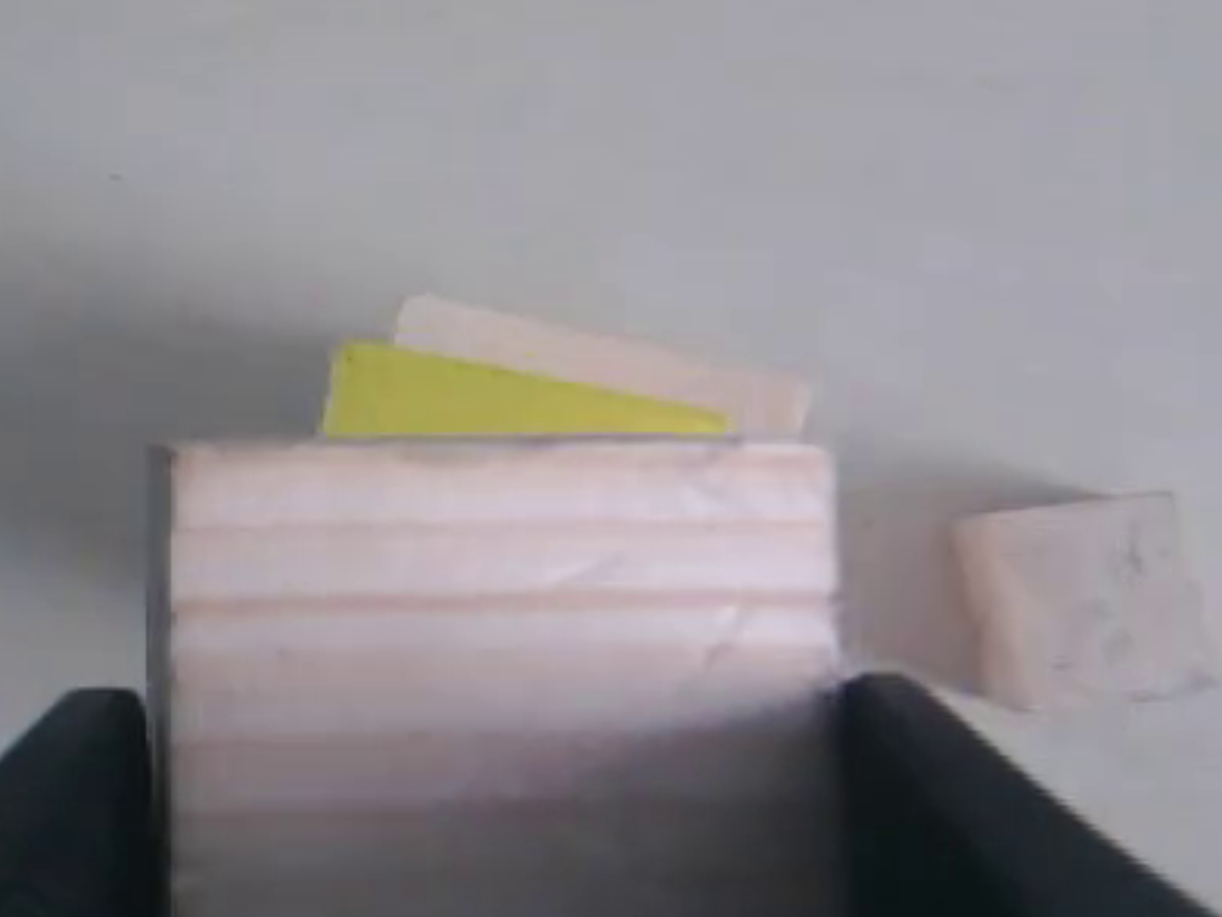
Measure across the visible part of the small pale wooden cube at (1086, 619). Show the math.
True span: about 3.8 cm
Edge pixels: (1071, 505), (1098, 699)
Span in the image = sqrt((1098 - 1071)^2 + (699 - 505)^2) = 196 px
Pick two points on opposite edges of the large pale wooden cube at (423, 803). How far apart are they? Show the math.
True span: about 4.8 cm
Edge pixels: (168, 807), (830, 798)
Span in the image = sqrt((830 - 168)^2 + (807 - 798)^2) = 662 px
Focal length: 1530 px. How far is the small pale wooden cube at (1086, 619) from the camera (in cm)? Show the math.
Depth = focal length * true span / span in the image = 1530 * 3.8 / 196 = 29.7 cm
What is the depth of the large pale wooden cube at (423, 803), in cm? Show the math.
Depth = focal length * true span / span in the image = 1530 * 4.8 / 662 = 11.1 cm
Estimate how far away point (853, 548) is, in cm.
35.2
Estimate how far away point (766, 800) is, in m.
0.112
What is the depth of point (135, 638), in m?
0.377
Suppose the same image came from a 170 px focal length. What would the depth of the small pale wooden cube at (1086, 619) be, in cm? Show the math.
Depth = focal length * true span / span in the image = 170 * 3.8 / 196 = 3.3 cm
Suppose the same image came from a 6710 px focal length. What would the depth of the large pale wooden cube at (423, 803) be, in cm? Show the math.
Depth = focal length * true span / span in the image = 6710 * 4.8 / 662 = 48.7 cm
